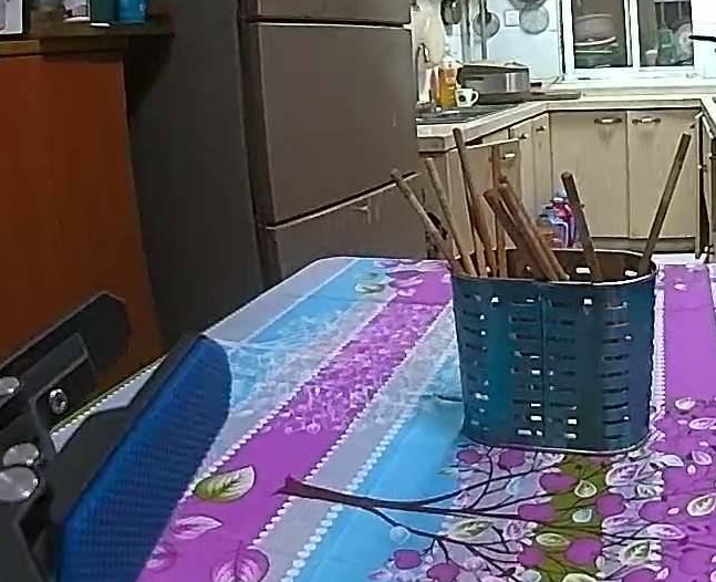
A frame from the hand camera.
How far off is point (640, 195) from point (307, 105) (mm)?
2443 millimetres

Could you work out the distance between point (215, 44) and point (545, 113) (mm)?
2389 millimetres

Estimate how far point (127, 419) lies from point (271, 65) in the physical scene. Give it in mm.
1089 millimetres

